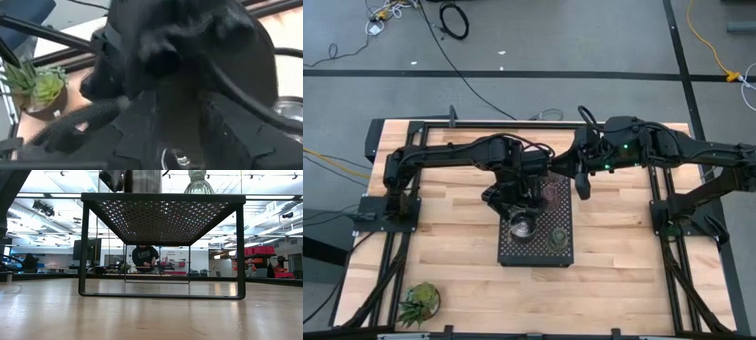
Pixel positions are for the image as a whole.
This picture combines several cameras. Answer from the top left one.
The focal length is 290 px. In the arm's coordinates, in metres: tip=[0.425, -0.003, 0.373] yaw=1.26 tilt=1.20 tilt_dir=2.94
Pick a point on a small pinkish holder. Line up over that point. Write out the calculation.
Small pinkish holder: pixel (182, 169)
Where the gripper would land: (182, 105)
Error right in the picture ~ -0.027 m
Error up in the picture ~ 0.050 m (measured in the arm's xy plane; from this camera angle, the point appears below the landing spot)
Picture right, in the arm's axes = (cos(yaw), sin(yaw)) = (cos(1.26), sin(1.26)) = (0.306, 0.952)
Picture up, in the arm's axes = (-sin(yaw), cos(yaw)) = (-0.952, 0.306)
Move = error right * picture right + error up * picture up = -0.027 * (0.306, 0.952) + 0.050 * (-0.952, 0.306) = (-0.056, -0.010) m
Goal = tip + move = (0.425, -0.003) + (-0.056, -0.010) = (0.369, -0.013) m
Distance to move = sqrt((-0.056)**2 + (-0.010)**2) = 0.057 m
Already lined up (within 0.02 m)? 0.057 >= 0.02, so no
